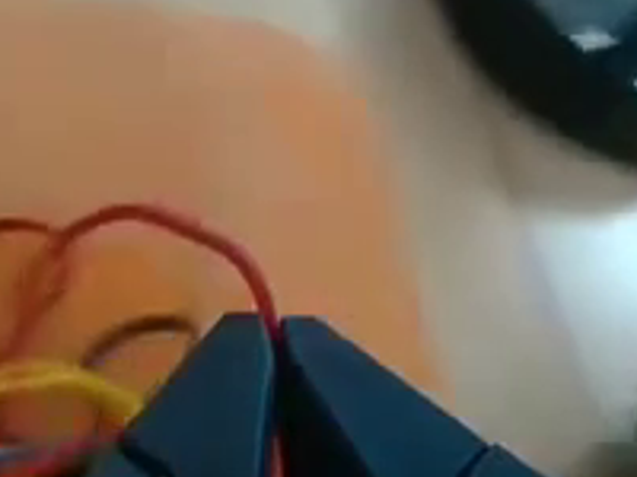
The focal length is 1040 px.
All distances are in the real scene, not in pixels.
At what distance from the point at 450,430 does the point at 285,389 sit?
19 mm

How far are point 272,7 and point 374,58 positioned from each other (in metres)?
0.033

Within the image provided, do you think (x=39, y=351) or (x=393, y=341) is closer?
(x=39, y=351)

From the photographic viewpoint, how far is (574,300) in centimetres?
29.2

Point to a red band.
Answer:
[103,240]

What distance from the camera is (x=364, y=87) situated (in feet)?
0.975

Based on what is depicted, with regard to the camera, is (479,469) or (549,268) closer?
(479,469)

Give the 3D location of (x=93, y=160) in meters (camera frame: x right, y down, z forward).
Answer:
(-0.053, -0.018, 0.239)

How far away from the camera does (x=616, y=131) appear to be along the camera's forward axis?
1.039 ft

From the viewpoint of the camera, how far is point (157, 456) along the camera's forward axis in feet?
0.238

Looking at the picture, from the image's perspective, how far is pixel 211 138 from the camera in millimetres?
258

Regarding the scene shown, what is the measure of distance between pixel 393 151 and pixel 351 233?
1.54 inches

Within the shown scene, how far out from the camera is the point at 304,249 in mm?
252

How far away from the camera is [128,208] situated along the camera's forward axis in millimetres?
234

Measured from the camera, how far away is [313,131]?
0.272 meters

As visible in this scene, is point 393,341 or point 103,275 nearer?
point 103,275

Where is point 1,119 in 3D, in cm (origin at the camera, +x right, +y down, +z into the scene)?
(-7.3, -2.8, 23.2)

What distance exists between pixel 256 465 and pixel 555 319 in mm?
222
